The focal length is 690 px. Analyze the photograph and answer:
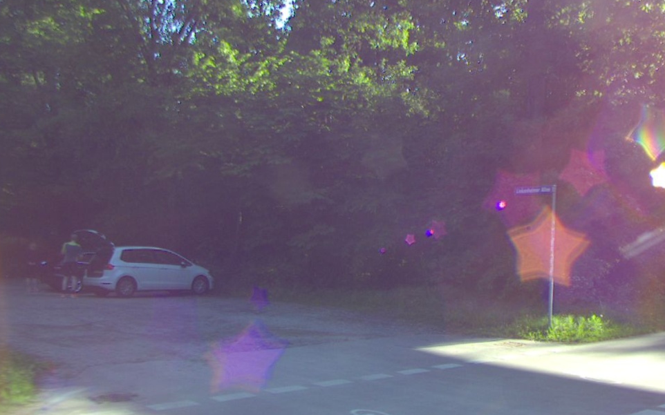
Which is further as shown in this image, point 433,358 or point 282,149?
point 282,149

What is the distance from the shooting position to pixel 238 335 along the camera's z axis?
474 inches

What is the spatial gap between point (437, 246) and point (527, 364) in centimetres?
1034

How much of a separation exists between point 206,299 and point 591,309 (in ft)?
33.9

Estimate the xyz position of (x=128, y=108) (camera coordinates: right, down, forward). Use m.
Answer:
(-7.30, -3.38, 25.06)

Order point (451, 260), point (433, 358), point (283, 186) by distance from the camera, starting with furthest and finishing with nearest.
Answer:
point (283, 186)
point (451, 260)
point (433, 358)

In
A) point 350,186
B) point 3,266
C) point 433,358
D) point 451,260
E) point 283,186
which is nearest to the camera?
point 433,358

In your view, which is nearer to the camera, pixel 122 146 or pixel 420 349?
pixel 420 349

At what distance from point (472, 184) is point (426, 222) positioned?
1.57m

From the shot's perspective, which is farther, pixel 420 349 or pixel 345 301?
pixel 345 301

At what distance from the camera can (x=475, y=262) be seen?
21105 millimetres

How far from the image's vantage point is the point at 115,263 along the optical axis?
68.6 ft

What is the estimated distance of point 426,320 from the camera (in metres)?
14.6

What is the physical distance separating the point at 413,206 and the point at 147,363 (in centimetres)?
1213

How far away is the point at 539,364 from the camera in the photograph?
31.0 feet

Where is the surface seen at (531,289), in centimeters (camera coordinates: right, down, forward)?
(522, 209, 1782)

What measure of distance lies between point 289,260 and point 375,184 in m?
3.90

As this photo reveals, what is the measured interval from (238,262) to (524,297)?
13319 millimetres

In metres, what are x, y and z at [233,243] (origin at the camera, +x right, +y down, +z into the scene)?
(-3.47, 1.24, 24.22)

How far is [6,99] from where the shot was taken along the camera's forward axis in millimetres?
33296

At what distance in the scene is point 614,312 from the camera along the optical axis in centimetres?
1491

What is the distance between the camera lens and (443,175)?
21603mm

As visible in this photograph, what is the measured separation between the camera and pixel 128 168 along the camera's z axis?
2807 cm
